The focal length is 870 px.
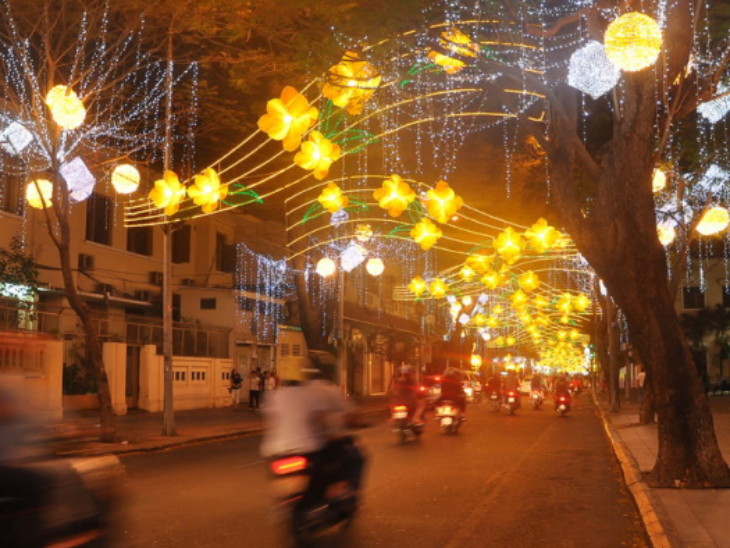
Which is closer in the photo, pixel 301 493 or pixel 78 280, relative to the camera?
pixel 301 493

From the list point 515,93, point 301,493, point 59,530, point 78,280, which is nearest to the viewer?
point 59,530

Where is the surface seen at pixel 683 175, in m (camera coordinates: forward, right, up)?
(19.62, 7.18, 2.21)

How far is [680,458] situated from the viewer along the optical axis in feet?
38.9

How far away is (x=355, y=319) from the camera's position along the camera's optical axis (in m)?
45.4

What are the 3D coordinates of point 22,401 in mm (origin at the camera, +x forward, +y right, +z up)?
(6289, -2480, -923)

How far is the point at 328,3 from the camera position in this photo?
11709 millimetres

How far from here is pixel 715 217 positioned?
1617 cm

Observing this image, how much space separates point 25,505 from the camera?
616cm

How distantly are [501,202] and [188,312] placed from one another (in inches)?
692

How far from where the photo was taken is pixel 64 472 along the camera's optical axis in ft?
21.5

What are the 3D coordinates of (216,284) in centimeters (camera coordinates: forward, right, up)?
(3751, -642, -45)

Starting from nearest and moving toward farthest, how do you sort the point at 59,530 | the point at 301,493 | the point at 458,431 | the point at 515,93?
the point at 59,530
the point at 301,493
the point at 515,93
the point at 458,431

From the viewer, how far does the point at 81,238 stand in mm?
28921

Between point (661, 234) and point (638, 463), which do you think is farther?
point (661, 234)

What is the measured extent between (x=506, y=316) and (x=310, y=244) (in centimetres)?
2189

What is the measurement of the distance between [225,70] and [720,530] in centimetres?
1755

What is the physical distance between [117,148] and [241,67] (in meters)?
10.4

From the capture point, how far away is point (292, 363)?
873cm

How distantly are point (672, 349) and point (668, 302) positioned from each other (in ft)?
2.15

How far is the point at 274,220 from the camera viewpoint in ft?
130

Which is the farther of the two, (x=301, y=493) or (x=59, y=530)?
(x=301, y=493)

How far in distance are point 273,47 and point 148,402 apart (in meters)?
17.3
